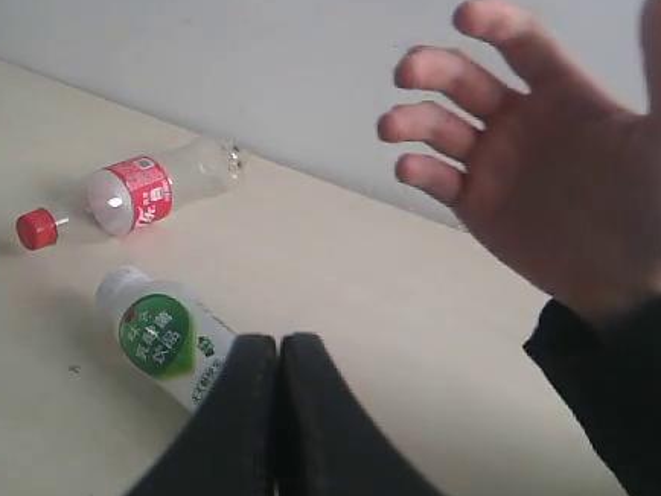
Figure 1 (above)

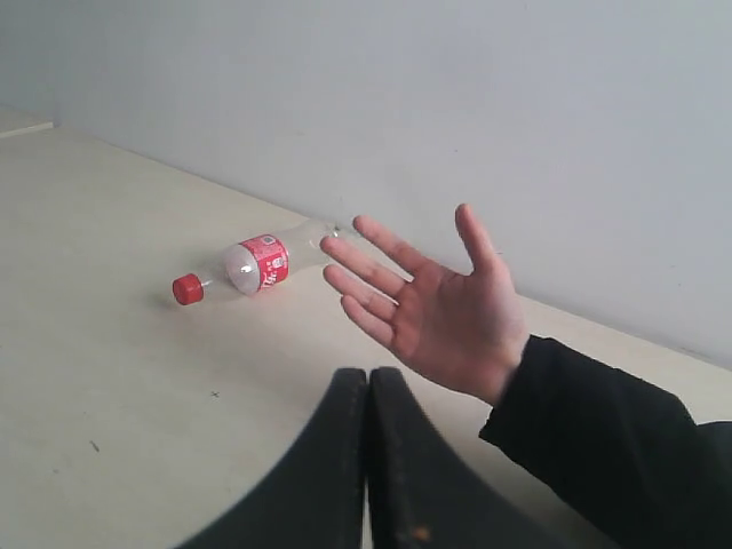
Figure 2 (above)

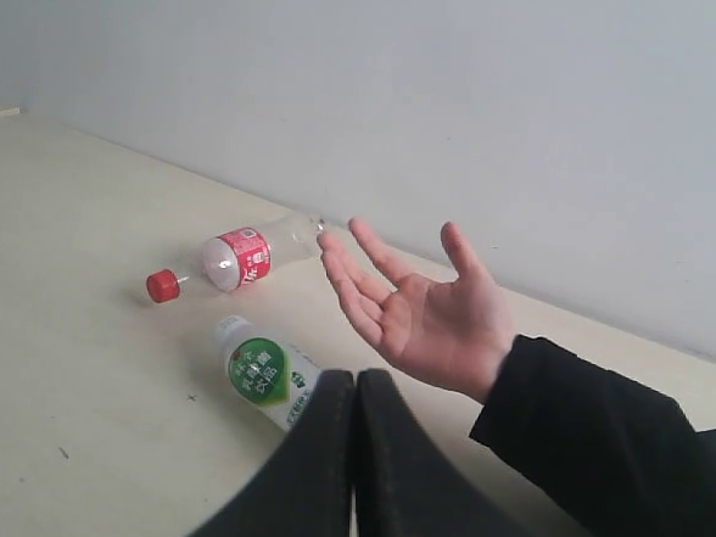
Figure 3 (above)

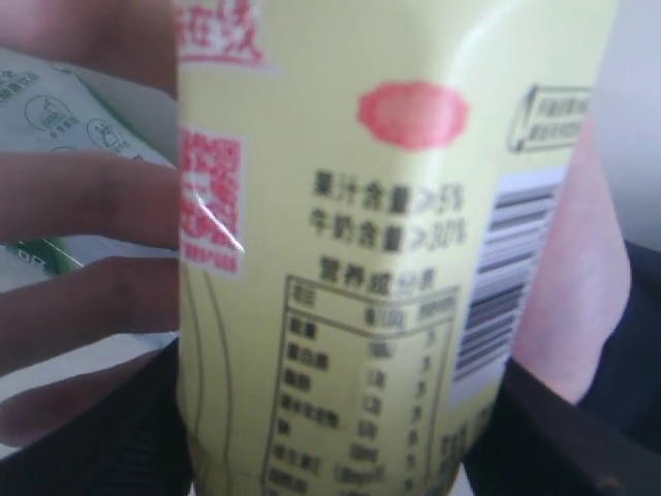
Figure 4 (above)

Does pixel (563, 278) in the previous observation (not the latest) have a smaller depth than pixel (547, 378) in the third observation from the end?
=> No.
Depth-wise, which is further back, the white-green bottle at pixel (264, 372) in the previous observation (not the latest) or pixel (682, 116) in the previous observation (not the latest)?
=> pixel (682, 116) in the previous observation (not the latest)
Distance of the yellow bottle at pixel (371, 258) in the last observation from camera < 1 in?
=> No.
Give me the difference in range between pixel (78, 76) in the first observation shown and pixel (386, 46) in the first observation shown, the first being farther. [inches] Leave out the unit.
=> 6.3
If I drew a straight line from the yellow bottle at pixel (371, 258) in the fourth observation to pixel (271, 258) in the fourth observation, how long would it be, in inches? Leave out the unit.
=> 0.6
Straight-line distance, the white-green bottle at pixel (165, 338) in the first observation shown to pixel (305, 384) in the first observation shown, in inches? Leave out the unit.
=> 15.7
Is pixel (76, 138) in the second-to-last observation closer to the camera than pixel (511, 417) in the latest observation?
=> No.
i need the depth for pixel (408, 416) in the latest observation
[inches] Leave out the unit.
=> 2.9
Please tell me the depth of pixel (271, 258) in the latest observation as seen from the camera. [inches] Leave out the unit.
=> 2.8
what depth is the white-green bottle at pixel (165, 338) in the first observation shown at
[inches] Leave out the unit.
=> 19.0
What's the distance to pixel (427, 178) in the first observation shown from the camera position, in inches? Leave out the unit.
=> 13.3
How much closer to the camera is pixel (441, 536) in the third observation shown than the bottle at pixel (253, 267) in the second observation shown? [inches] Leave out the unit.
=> 22.1
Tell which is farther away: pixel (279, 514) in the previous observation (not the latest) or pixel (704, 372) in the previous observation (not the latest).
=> pixel (704, 372) in the previous observation (not the latest)
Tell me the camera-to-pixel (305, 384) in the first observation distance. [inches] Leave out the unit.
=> 3.9
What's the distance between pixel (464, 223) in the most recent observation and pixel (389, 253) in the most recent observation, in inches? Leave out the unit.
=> 0.4
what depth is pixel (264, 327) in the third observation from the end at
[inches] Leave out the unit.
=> 24.1
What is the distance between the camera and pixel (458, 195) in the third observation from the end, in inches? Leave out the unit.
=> 29.1
